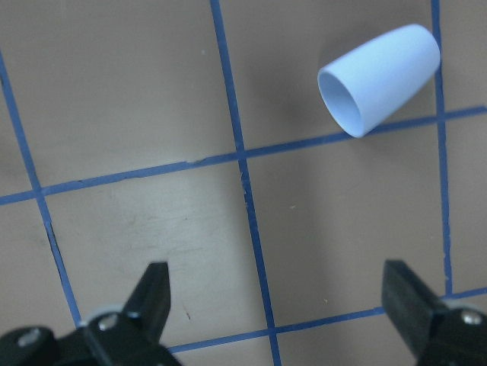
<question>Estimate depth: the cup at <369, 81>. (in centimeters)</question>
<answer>About 33.1 centimeters</answer>
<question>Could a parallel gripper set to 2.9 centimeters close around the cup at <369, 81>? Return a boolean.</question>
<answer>False</answer>
